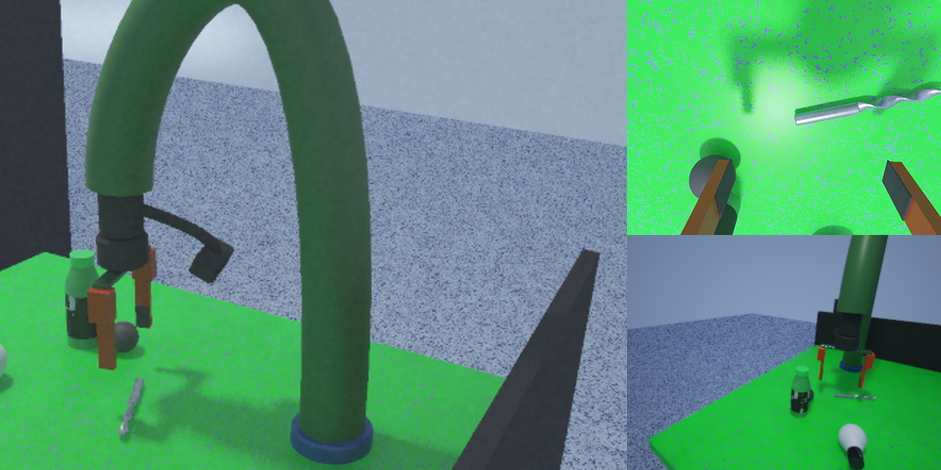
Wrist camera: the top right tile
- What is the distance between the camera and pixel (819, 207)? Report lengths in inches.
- It's about 9.0 in away.
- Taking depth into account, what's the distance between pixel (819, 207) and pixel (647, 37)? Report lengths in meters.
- Roughly 0.227 m.
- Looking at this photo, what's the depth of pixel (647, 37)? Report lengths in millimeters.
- That's 154 mm.
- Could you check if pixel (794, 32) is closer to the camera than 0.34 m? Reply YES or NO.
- YES
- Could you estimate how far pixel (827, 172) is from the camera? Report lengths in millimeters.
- Approximately 205 mm.
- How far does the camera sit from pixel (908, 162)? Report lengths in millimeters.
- It's about 195 mm away.
